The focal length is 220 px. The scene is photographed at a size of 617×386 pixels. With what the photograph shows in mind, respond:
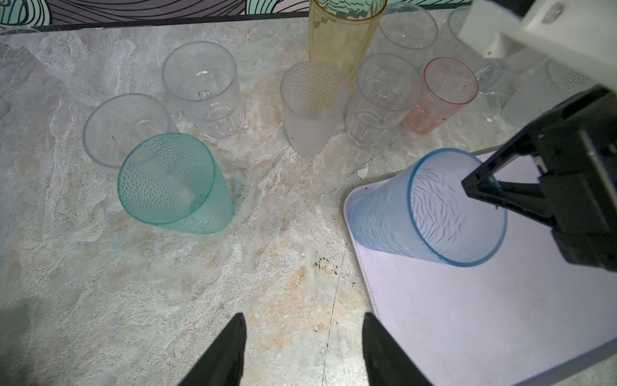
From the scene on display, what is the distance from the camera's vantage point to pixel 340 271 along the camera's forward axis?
0.920 feet

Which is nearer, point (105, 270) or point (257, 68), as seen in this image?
point (105, 270)

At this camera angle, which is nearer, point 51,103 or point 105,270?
point 105,270

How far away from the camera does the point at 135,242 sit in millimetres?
276

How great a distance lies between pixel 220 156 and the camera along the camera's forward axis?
0.318 metres

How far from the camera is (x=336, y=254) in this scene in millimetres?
286

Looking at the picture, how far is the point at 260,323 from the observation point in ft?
0.847

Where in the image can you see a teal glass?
(174,183)

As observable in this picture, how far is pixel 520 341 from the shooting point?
267 millimetres

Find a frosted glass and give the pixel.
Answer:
(312, 107)

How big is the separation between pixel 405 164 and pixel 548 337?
265 mm

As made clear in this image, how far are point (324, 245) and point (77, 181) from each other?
1.128ft

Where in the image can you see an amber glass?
(344, 30)

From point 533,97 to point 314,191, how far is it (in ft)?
1.149

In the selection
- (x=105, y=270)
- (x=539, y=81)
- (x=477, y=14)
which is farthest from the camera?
(x=539, y=81)

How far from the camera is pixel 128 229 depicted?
0.280m

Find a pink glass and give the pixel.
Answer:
(440,93)

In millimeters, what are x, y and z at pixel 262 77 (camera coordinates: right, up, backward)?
(-71, 189, -365)

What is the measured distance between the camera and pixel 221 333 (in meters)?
0.080

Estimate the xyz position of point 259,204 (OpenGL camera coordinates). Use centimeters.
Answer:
(-6.1, -0.8, -30.0)

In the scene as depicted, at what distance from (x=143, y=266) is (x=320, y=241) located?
0.222m
